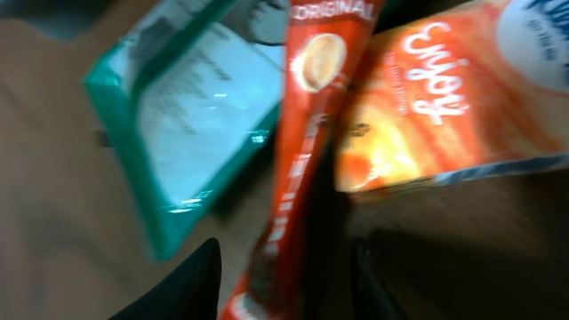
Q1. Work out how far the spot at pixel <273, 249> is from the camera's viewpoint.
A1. Roughly 8.8 cm.

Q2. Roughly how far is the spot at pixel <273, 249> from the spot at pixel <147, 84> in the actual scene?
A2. Roughly 10.3 cm.

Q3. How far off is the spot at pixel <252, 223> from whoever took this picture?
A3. Roughly 12.4 cm.

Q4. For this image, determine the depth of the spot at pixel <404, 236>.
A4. Roughly 10.1 cm.

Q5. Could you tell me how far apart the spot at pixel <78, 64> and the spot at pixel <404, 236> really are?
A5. Roughly 23.9 cm.

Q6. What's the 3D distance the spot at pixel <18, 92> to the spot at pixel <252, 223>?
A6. Roughly 24.0 cm.

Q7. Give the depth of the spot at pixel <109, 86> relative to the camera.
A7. Roughly 16.3 cm.

